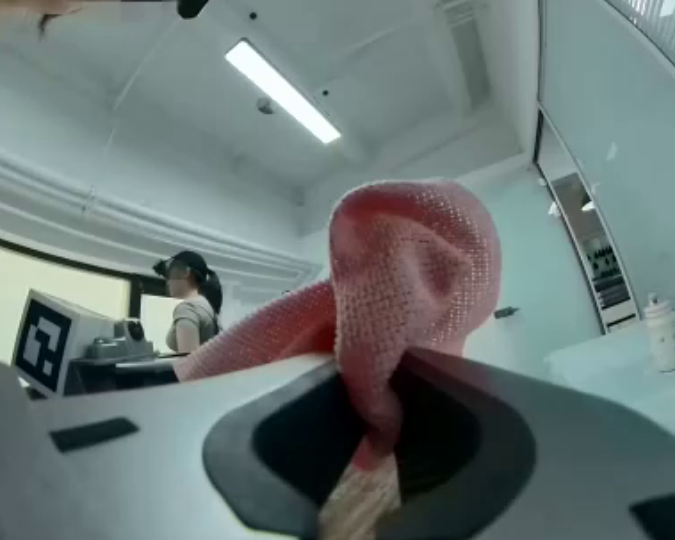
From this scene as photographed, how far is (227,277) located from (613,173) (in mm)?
3253

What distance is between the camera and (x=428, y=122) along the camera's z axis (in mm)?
2820

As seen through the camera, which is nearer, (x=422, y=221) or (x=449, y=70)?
(x=422, y=221)

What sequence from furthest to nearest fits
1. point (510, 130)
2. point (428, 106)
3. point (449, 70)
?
point (428, 106) → point (510, 130) → point (449, 70)

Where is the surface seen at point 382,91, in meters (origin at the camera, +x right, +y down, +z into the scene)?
(0.432, -1.865, 2.389)

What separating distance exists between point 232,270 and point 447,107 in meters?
3.12

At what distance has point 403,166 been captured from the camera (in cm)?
295.0

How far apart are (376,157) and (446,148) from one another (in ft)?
2.93

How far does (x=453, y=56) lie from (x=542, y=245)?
202.9 centimetres

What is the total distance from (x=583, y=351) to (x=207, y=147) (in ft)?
11.41

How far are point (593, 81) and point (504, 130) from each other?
1.92 m

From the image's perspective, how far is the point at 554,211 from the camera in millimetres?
1998

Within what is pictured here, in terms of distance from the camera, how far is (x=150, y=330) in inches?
97.69

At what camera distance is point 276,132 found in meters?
2.68

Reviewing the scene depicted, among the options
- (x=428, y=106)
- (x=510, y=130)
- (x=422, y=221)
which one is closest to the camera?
(x=422, y=221)

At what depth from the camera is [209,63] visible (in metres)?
1.81

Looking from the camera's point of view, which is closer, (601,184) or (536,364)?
(601,184)

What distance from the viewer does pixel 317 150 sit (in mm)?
3023

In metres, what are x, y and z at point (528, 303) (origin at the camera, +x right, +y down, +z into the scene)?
(1.712, 0.380, 2.119)

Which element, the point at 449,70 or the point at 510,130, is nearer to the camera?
the point at 449,70

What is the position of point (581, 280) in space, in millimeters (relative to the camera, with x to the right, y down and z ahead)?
(2157, 205, 1857)

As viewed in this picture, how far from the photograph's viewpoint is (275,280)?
131.43 inches

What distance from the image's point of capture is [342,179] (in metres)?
3.39
